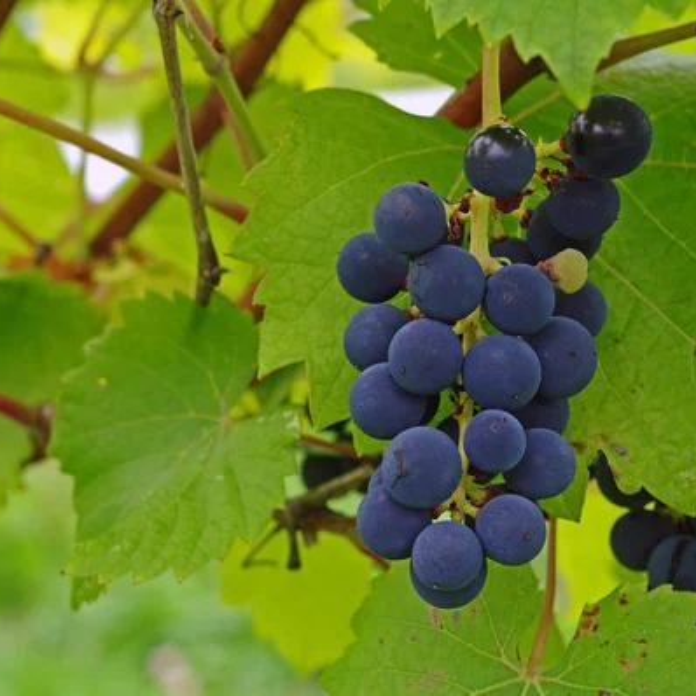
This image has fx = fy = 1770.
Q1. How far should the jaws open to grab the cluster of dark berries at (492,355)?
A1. 4.1cm

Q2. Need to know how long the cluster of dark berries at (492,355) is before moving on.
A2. 8.8cm

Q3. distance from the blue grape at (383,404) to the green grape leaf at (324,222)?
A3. 5.7cm

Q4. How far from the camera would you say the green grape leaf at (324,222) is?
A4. 34.5cm

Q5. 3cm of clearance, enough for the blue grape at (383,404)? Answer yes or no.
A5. Yes

